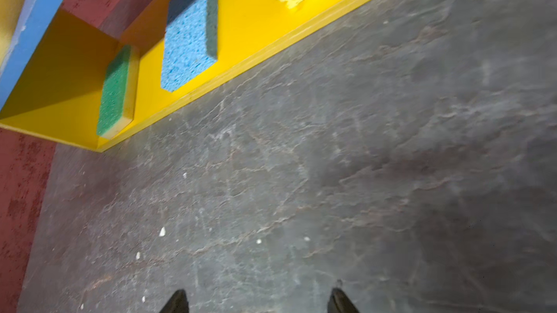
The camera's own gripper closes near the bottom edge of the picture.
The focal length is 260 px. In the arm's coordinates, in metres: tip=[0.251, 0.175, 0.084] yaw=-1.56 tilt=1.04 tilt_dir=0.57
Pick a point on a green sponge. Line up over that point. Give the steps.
Green sponge: pixel (121, 76)
Where the gripper would land: (340, 293)
Gap right in the image ≈ -0.263 m
Gap up in the image ≈ 0.235 m
Image right, in the arm's axes = (cos(yaw), sin(yaw)) = (cos(-1.56), sin(-1.56)) = (0.011, -1.000)
Image up, in the arm's axes = (-sin(yaw), cos(yaw)) = (1.000, 0.011)
Move = gap right × image right + gap up × image up = -0.263 × (0.011, -1.000) + 0.235 × (1.000, 0.011) = (0.232, 0.266) m
New position = tip + move = (0.251, 0.175) + (0.232, 0.266) = (0.483, 0.441) m
Distance to move = √(0.232² + 0.266²) = 0.353 m
Already lined up (within 0.02 m)? 0.353 ≥ 0.02, so no
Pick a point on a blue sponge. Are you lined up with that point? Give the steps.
Blue sponge: pixel (192, 13)
Where the gripper would land: (340, 293)
Gap right in the image ≈ -0.120 m
Gap up in the image ≈ 0.246 m
Image right, in the arm's axes = (cos(yaw), sin(yaw)) = (cos(-1.56), sin(-1.56)) = (0.011, -1.000)
Image up, in the arm's axes = (-sin(yaw), cos(yaw)) = (1.000, 0.011)
Move = gap right × image right + gap up × image up = -0.120 × (0.011, -1.000) + 0.246 × (1.000, 0.011) = (0.245, 0.123) m
New position = tip + move = (0.251, 0.175) + (0.245, 0.123) = (0.496, 0.298) m
Distance to move = √(0.245² + 0.123²) = 0.274 m
Lined up (within 0.02 m)? 0.274 ≥ 0.02, so no
